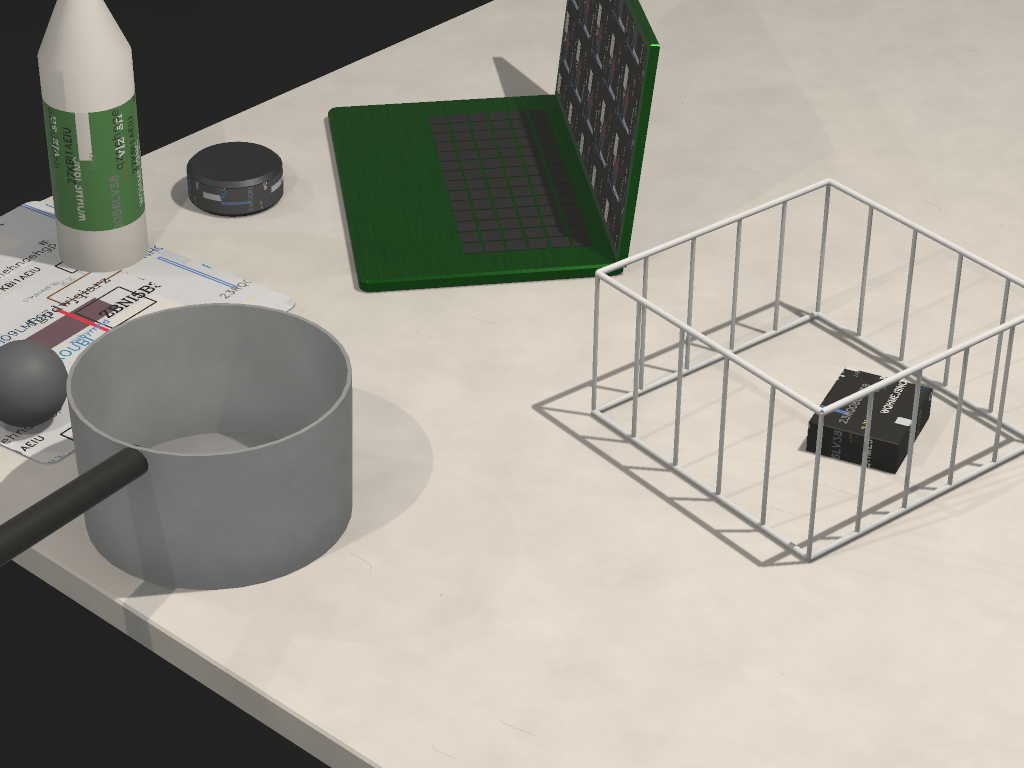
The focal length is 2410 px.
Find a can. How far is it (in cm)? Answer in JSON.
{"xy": [235, 179], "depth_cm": 211.3}
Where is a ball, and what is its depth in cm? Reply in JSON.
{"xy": [30, 383], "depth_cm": 180.1}
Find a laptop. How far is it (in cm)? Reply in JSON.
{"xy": [505, 168], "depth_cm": 218.1}
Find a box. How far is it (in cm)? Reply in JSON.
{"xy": [884, 421], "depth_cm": 181.0}
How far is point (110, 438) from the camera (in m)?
1.628
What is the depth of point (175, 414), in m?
1.815
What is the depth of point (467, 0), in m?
4.225
